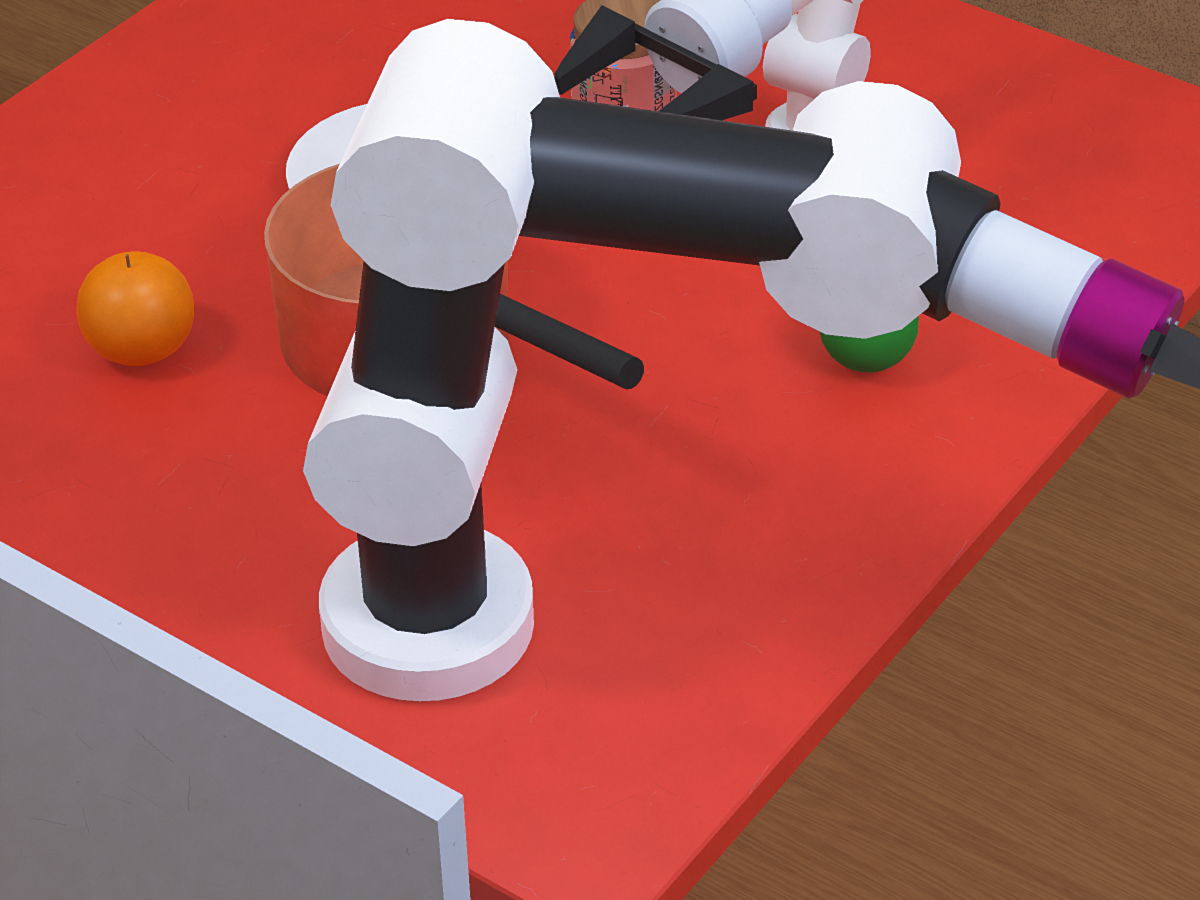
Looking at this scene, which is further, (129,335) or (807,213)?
(129,335)

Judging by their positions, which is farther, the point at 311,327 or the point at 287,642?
the point at 311,327

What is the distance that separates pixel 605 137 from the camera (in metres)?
1.566

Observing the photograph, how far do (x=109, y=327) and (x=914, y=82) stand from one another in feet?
2.279

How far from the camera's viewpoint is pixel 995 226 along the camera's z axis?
5.305ft

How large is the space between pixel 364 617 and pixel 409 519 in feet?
0.410

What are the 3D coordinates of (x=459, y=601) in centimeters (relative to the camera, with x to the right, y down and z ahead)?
(-8.7, 9.4, 177.0)

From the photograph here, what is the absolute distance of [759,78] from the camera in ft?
7.487

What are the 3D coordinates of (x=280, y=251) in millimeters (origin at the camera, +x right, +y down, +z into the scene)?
(-227, -141, 2026)

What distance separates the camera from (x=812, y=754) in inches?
107.53

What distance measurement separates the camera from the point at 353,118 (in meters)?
2.221

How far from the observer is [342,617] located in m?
1.789

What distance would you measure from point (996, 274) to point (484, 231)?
0.297 m

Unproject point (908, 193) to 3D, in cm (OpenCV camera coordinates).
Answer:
(17.4, -14.5, 160.4)

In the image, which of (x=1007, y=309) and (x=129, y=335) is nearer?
(x=1007, y=309)

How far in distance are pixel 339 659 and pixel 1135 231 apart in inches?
28.39

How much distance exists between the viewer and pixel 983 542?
1.901 meters

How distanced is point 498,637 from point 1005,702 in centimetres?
111.2

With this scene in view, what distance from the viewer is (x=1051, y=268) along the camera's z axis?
1600 millimetres

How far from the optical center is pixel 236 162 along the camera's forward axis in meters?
2.208

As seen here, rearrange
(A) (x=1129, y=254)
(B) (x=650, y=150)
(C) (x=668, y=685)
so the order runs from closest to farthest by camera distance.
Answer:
(B) (x=650, y=150)
(C) (x=668, y=685)
(A) (x=1129, y=254)

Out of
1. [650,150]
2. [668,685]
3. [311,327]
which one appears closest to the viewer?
[650,150]

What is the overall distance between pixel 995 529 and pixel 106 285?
63.6 cm
